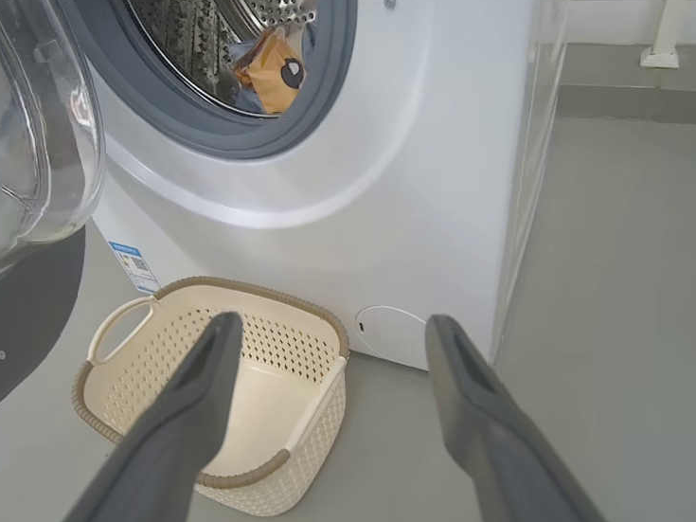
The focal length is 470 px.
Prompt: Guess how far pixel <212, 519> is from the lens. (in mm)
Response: 474 mm.

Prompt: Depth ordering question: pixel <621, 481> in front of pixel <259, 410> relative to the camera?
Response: Yep.

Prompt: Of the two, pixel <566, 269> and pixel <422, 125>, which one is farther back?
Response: Pixel <566, 269>.

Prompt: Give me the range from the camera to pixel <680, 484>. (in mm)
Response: 441 mm.

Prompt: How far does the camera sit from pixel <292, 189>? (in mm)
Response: 464 mm.

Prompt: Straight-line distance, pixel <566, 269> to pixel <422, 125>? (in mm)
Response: 414 mm.

